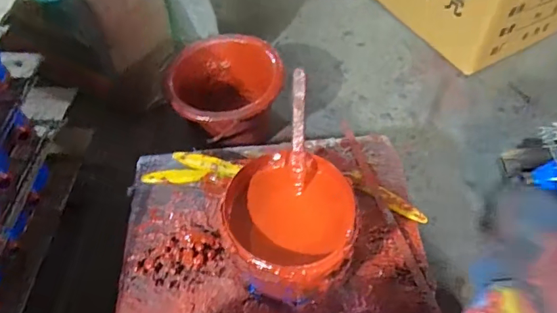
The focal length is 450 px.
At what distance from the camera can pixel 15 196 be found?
0.640 m

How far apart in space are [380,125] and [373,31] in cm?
29.8

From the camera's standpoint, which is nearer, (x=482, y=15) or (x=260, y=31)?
(x=482, y=15)

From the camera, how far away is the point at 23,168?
66.7cm

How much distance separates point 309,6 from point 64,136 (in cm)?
71.6

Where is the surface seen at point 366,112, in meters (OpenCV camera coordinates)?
(0.190, -0.095, 0.976)

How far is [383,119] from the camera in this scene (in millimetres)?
961

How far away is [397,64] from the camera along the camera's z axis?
105.6 cm

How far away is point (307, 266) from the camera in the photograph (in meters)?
0.439

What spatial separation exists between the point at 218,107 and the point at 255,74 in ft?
0.362

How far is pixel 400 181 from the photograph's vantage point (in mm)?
646

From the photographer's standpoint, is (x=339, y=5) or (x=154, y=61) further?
(x=339, y=5)

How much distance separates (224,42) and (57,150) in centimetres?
36.4

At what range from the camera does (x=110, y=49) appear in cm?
88.2

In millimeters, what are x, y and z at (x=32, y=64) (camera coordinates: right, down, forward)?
(-370, -139, 679)

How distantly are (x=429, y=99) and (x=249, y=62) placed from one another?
0.402 metres

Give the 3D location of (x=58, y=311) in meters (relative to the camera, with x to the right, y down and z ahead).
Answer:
(-0.369, 0.259, 0.755)

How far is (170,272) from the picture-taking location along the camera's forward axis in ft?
1.872

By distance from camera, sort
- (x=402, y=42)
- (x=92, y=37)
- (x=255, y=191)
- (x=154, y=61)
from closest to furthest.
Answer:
(x=255, y=191), (x=92, y=37), (x=154, y=61), (x=402, y=42)

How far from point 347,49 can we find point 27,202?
2.464 feet

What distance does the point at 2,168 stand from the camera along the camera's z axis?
1.942ft

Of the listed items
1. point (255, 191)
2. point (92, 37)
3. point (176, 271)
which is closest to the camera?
point (255, 191)

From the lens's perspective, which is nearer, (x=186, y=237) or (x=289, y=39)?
(x=186, y=237)
